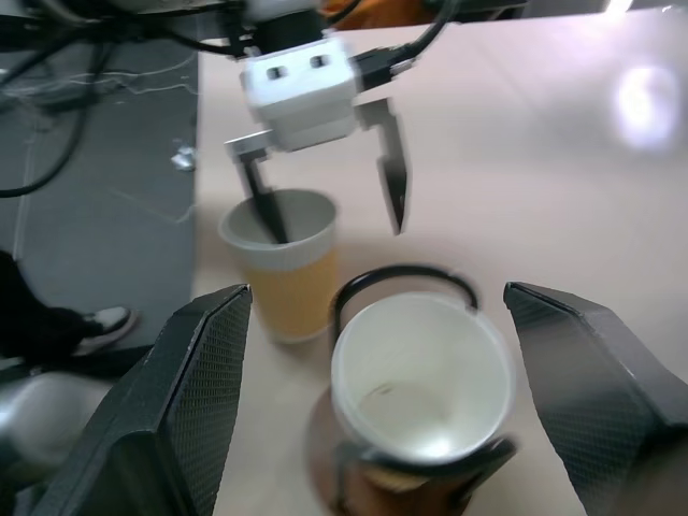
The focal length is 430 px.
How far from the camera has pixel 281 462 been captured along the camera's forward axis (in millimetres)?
255

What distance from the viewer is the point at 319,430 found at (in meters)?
0.267

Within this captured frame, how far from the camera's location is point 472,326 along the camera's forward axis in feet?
0.642

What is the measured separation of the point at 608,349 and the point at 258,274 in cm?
21.2

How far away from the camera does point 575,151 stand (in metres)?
0.455

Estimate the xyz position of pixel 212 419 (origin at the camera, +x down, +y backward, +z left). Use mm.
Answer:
(27, -73, 22)

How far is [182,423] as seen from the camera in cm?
6.2

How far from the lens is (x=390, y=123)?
245 mm

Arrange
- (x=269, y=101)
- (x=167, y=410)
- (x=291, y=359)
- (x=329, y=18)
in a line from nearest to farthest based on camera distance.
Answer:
(x=167, y=410) → (x=269, y=101) → (x=329, y=18) → (x=291, y=359)

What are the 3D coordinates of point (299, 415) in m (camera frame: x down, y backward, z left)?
(0.099, -0.274, 0.026)

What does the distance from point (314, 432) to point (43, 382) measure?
0.760 ft

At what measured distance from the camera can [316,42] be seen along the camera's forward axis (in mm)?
192

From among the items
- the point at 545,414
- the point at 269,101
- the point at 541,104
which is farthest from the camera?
the point at 541,104

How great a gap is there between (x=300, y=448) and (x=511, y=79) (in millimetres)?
523

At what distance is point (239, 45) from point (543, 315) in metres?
0.215

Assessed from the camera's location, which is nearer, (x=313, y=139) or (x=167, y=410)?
(x=167, y=410)

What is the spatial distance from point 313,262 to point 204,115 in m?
0.333

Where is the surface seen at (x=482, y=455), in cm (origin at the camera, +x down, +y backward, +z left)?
(7.5, -16.5, -5.5)

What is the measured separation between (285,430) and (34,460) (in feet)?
0.642

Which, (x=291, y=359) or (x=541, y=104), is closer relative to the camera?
(x=291, y=359)

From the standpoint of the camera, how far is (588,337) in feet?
0.235

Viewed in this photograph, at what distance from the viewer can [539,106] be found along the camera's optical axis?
0.513 m
